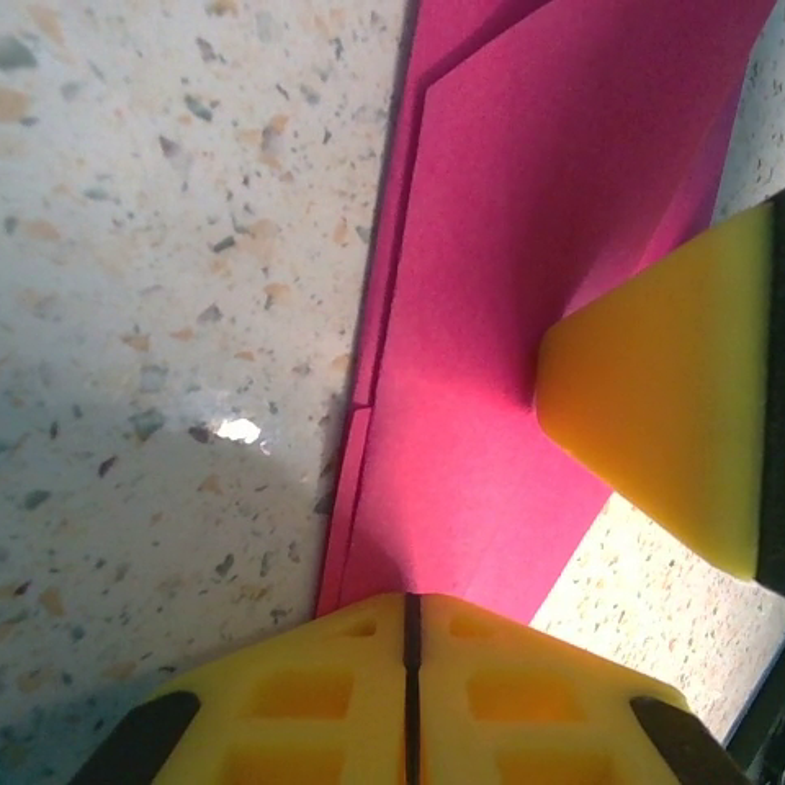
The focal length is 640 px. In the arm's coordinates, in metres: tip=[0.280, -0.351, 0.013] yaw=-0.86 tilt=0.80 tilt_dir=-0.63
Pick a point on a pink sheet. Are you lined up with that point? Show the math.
Pink sheet: pixel (565, 123)
Spot straight below the gripper: (406, 621)
Gap right in the image ~ 0.028 m
Gap up in the image ~ 0.069 m
Image right, in the arm's axes = (cos(yaw), sin(yaw)) = (cos(-0.86), sin(-0.86)) = (0.652, -0.758)
Image up, in the arm's axes = (-sin(yaw), cos(yaw)) = (0.758, 0.652)
Move = gap right * image right + gap up * image up = 0.028 * (0.652, -0.758) + 0.069 * (0.758, 0.652) = (0.071, 0.024) m
Goal = tip + move = (0.280, -0.351) + (0.071, 0.024) = (0.351, -0.327) m
Length of the move = sqrt(0.071**2 + 0.024**2) = 0.075 m
Lined up (within 0.02 m)? 0.075 >= 0.02, so no
